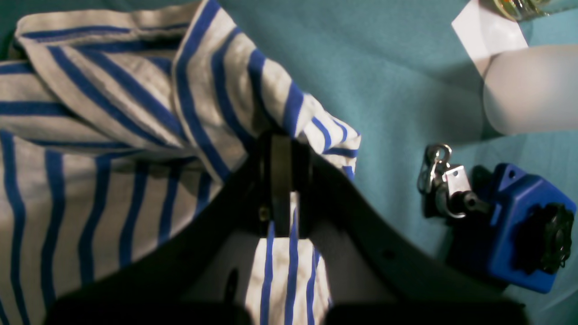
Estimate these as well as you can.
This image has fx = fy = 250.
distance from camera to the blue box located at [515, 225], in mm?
202 mm
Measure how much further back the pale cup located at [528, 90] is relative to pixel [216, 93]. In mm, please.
85 mm
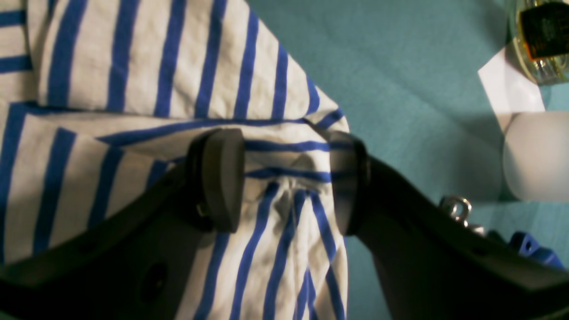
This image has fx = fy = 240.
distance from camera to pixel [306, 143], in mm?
122 mm
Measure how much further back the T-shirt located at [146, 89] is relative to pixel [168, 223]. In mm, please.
27 mm
